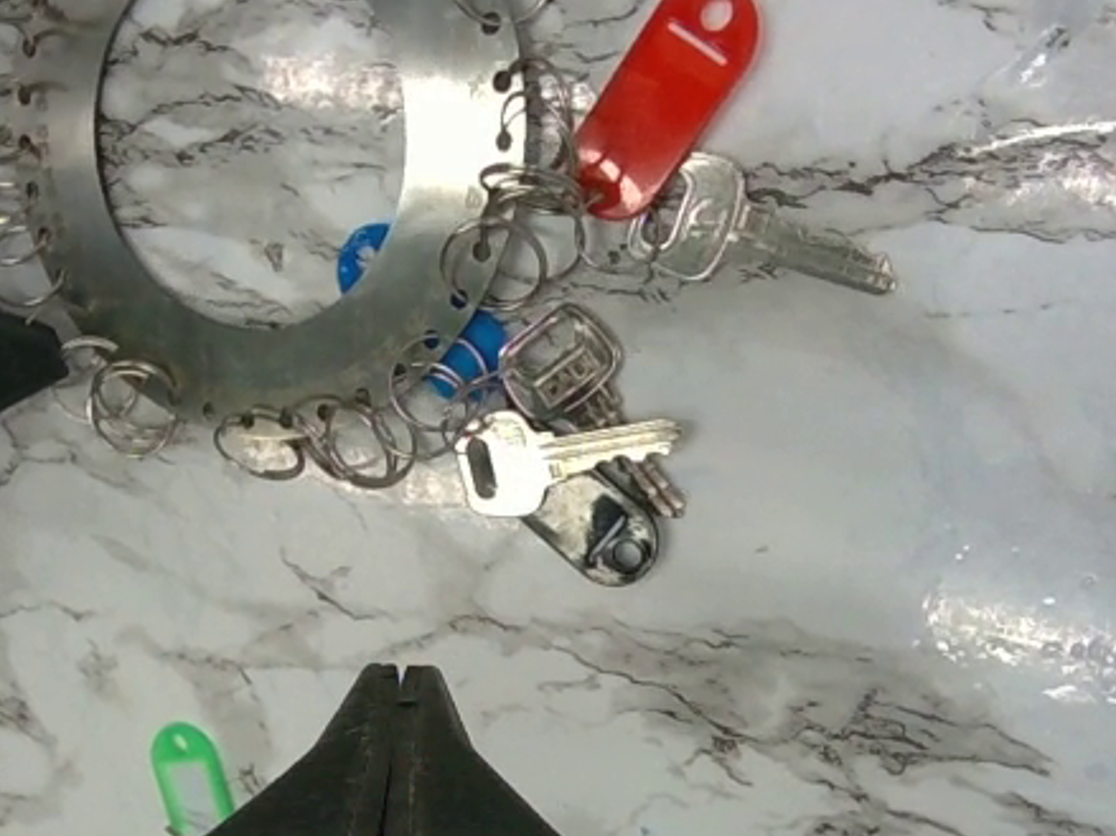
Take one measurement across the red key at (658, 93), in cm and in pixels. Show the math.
Actual size ≈ 2.1 cm
Endpoints: (617, 66), (706, 125)
Apparent size = sqrt((706 - 617)^2 + (125 - 66)^2) = 107 px
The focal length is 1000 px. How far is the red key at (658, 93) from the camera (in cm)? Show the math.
Distance from the camera = focal length * actual size / apparent size = 1000 * 2.1 / 107 = 19.6 cm
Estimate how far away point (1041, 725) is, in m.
0.208
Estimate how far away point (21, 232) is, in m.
0.268
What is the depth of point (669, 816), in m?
0.247
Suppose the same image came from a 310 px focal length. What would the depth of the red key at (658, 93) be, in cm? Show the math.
Distance from the camera = focal length * actual size / apparent size = 310 * 2.1 / 107 = 6.1 cm
